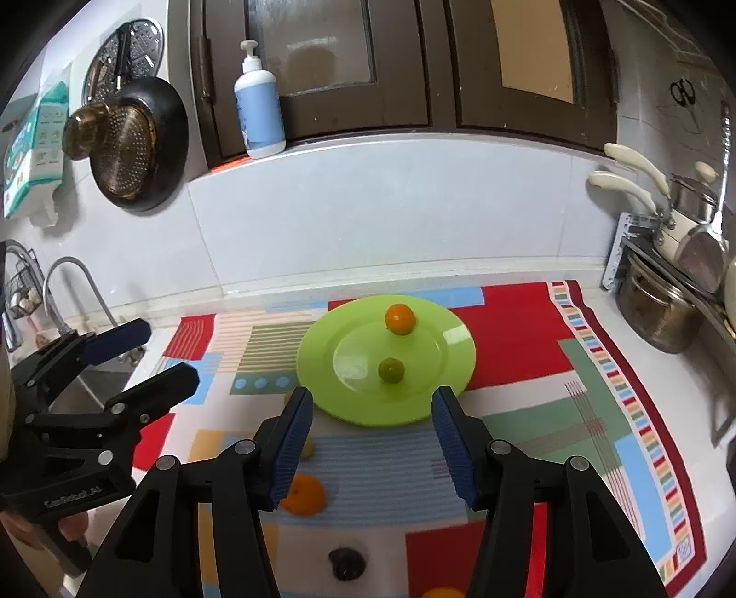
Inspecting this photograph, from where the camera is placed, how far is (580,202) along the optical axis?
349 mm

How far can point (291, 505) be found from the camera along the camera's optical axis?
0.620 feet

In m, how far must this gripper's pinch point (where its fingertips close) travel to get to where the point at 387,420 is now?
0.15

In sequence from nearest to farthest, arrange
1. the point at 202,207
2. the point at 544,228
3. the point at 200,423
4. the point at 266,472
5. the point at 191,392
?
the point at 266,472 → the point at 191,392 → the point at 200,423 → the point at 202,207 → the point at 544,228

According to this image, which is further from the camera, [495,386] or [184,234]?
[184,234]

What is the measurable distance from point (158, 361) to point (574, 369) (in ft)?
2.02

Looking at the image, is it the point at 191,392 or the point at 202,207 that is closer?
the point at 191,392

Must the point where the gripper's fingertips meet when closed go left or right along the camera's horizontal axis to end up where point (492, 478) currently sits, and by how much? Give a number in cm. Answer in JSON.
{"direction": "right", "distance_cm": 3.3}

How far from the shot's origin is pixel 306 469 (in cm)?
24.4

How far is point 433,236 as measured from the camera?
39.7cm

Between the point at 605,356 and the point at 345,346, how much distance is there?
378 millimetres

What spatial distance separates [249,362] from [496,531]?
38.0cm

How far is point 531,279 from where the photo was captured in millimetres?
421

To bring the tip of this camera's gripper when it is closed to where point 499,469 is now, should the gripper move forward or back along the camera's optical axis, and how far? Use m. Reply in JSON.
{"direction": "back", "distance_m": 0.062}

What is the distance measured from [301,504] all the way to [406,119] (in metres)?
0.48

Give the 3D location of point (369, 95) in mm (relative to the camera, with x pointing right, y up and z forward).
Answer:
(-5, 322, 322)

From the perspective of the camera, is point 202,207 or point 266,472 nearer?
point 266,472

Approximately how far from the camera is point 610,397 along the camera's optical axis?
0.25 meters

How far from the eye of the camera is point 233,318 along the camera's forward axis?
0.43 metres

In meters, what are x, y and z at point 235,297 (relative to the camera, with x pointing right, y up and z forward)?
(-0.230, 0.032, 0.436)

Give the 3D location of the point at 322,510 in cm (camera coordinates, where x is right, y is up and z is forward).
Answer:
(-4.5, -17.5, 20.9)

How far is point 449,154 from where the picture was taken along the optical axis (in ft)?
1.06

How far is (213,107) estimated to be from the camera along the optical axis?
1.000ft

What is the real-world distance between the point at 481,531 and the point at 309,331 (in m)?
0.32

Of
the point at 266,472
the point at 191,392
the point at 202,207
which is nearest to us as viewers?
the point at 266,472

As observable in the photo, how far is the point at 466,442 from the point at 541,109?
512 mm

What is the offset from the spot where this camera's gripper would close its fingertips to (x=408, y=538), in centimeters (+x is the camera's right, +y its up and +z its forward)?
(2.9, -15.0, 5.4)
